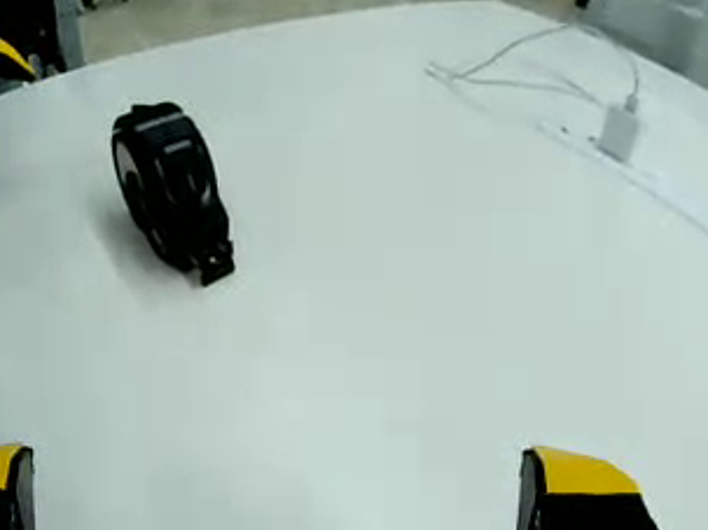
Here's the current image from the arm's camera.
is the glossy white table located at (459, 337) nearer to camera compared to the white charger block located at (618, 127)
yes

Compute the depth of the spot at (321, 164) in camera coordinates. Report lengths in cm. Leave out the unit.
36.4

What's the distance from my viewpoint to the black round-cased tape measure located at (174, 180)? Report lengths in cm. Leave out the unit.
26.2

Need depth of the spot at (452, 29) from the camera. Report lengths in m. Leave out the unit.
0.658

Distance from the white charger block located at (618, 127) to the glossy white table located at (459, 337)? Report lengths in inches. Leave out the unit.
12.6

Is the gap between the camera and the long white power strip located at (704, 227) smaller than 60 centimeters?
yes

